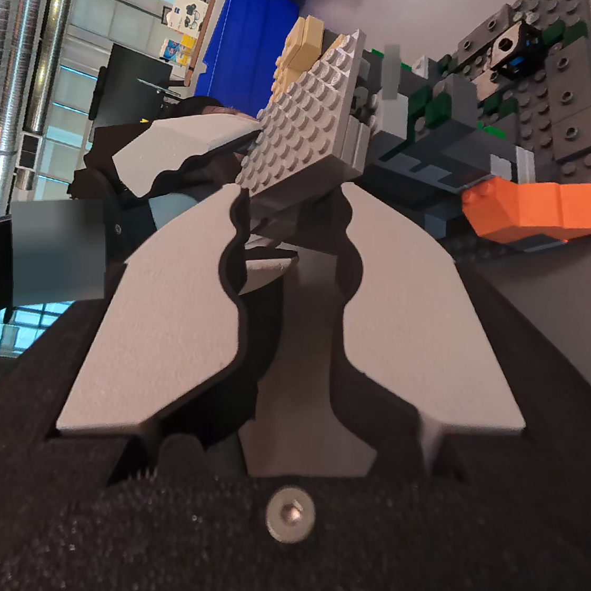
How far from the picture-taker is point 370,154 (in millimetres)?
131

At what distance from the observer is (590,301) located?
0.473ft

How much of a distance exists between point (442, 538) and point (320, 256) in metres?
0.29

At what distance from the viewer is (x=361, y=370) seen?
74 millimetres

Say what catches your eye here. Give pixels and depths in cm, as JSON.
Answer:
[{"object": "brick build", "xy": [524, 116], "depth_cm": 16.3}, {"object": "grey studded plate", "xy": [304, 116], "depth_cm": 12.8}]

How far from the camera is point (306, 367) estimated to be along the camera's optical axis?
324mm

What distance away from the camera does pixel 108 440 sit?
0.07m

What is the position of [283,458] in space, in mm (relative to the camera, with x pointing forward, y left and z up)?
(329, 8, -110)

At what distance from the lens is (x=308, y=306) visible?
1.120 ft

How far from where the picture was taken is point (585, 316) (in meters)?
0.14

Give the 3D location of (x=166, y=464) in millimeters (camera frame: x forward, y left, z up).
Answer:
(62, 17, -22)

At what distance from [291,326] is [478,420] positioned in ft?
0.97

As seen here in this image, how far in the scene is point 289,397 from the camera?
340mm

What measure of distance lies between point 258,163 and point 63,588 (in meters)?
0.13
